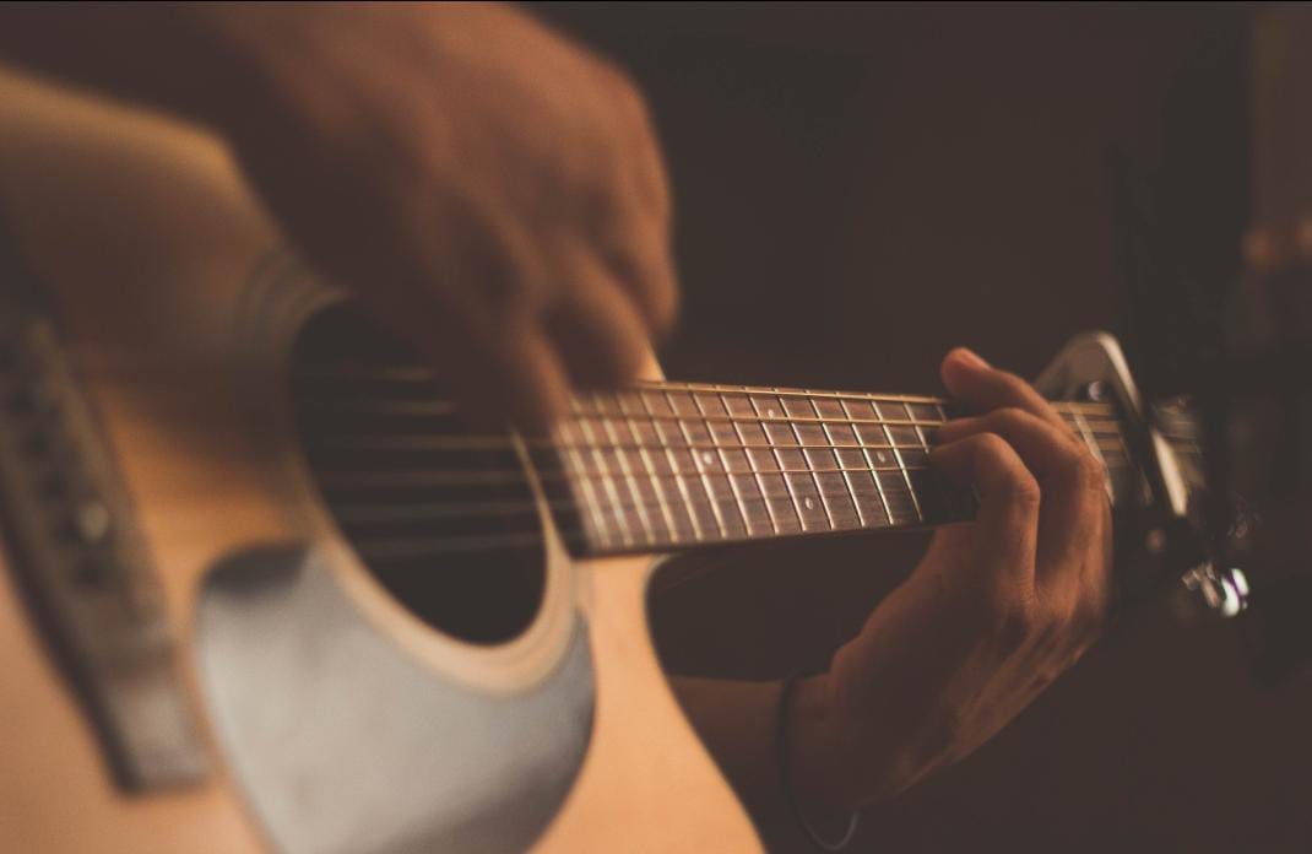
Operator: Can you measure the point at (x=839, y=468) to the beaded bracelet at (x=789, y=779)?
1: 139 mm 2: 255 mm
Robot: 1
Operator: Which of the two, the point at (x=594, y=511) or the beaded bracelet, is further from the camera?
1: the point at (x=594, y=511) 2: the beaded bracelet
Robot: 2
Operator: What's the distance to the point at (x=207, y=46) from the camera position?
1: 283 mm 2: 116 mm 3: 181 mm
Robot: 1
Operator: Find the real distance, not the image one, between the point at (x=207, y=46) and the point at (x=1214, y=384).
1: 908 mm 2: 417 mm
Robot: 2
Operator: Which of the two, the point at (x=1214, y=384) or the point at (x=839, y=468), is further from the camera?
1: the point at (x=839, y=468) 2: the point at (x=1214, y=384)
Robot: 2
